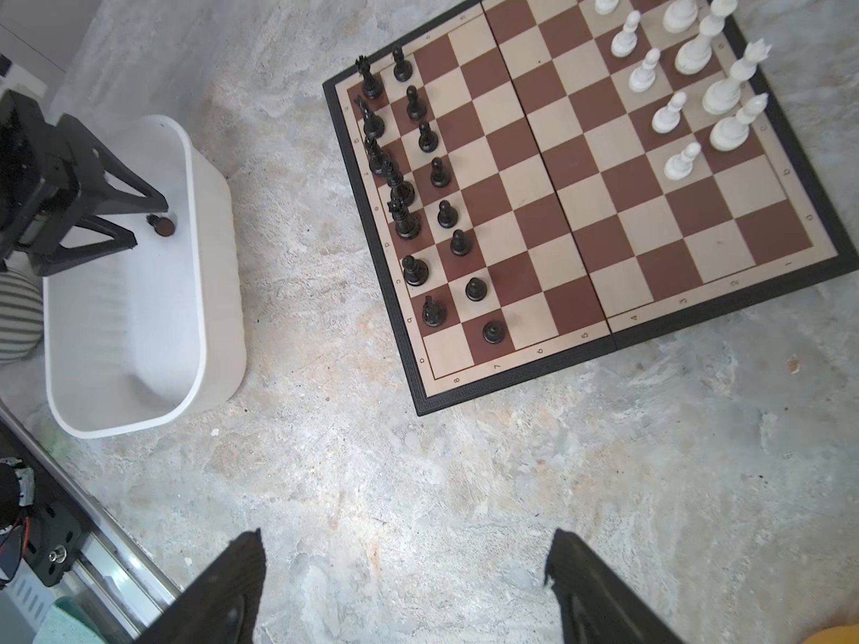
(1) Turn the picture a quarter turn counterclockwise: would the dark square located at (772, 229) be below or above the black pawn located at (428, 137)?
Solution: Above.
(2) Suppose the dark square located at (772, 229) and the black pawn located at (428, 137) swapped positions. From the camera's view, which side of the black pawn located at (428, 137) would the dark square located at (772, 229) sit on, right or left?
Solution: Left.
